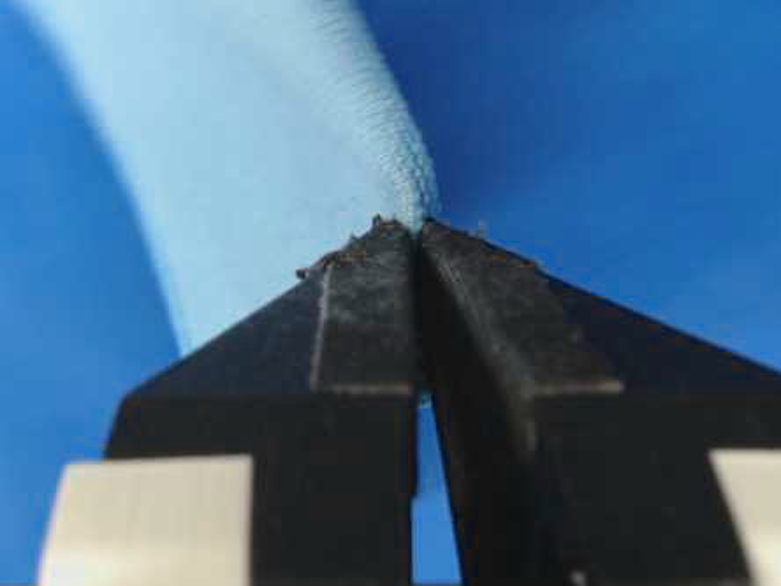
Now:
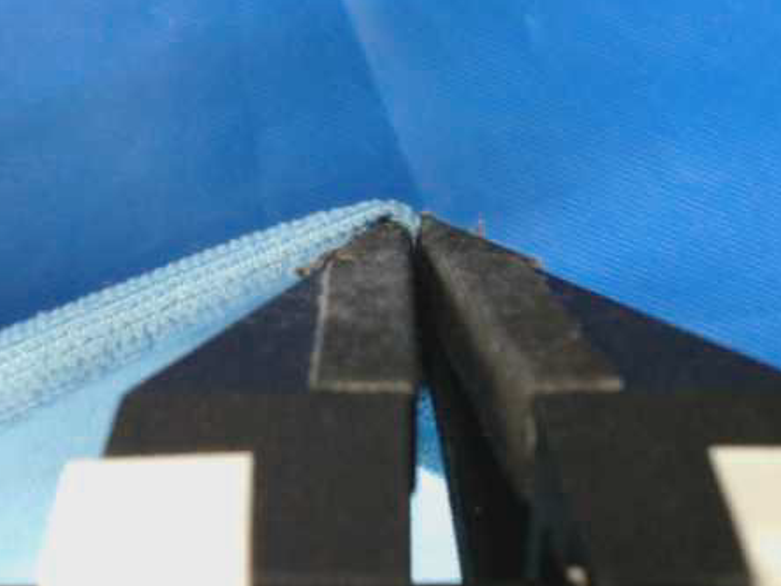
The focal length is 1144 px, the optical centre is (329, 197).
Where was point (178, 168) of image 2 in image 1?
out of view
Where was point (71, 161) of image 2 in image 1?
out of view
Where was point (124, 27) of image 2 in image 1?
out of view
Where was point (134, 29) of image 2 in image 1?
out of view
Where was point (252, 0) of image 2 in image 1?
out of view
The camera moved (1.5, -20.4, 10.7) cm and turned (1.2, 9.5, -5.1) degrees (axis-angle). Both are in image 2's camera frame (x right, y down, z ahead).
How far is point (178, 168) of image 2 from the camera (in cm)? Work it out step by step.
In image 1: out of view, so can't triangulate
Estimated depth ≈ 23.7 cm
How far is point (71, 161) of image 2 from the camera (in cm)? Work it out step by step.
In image 1: out of view, so can't triangulate
Estimated depth ≈ 23.5 cm
